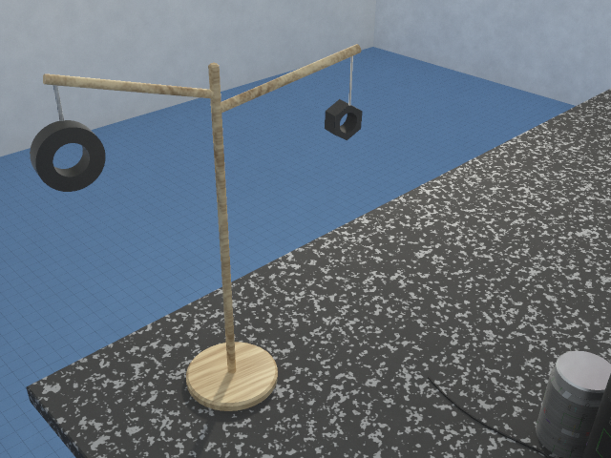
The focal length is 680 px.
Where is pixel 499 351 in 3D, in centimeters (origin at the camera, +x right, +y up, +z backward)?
(26.4, -16.7, -92.0)

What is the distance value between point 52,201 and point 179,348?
6.749 feet

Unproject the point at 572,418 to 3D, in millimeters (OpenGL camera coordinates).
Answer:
(288, -205, -730)

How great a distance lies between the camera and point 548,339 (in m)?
0.943

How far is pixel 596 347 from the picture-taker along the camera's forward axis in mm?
929

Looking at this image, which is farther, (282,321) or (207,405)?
(282,321)

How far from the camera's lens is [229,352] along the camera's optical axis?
0.839m

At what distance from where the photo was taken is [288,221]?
265.1cm

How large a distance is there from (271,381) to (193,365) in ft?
0.344

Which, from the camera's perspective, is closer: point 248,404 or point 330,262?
point 248,404

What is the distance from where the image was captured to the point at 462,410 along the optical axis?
2.707 ft

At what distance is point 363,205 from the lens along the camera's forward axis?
2.768 meters

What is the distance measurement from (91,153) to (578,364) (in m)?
0.553

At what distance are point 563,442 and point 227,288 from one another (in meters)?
0.415

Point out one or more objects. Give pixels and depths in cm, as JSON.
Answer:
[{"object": "nut", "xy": [336, 115], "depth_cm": 76.5}, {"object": "jar", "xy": [572, 403], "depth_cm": 72.2}]

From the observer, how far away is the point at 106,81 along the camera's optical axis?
0.600 m

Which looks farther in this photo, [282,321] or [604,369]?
[282,321]

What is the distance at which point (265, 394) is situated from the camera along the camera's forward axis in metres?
0.833
